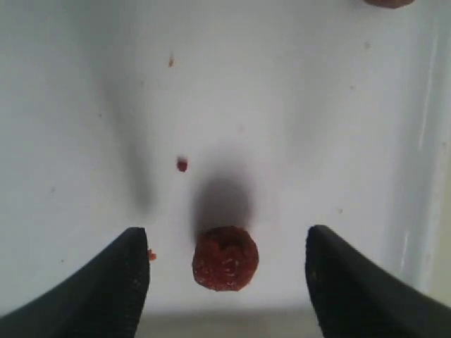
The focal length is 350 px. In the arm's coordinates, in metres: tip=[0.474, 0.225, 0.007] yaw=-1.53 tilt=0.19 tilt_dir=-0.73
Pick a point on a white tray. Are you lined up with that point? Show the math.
White tray: at (311, 105)
Where the gripper would land: (225, 243)
Gap right in the image: about 0.037 m
Gap up in the image: about 0.050 m
Image right, in the arm's axes = (cos(yaw), sin(yaw)) = (cos(-1.53), sin(-1.53)) = (0.041, -0.999)
Image up, in the arm's axes = (-sin(yaw), cos(yaw)) = (0.999, 0.041)
Move = gap right * image right + gap up * image up = 0.037 * (0.041, -0.999) + 0.050 * (0.999, 0.041) = (0.051, -0.035) m
Target = tip + move = (0.474, 0.225) + (0.051, -0.035) = (0.525, 0.190) m
Distance to move = sqrt(0.051^2 + (-0.035)^2) = 0.062 m
Lined up (within 0.02 m)? 0.062 >= 0.02, so no
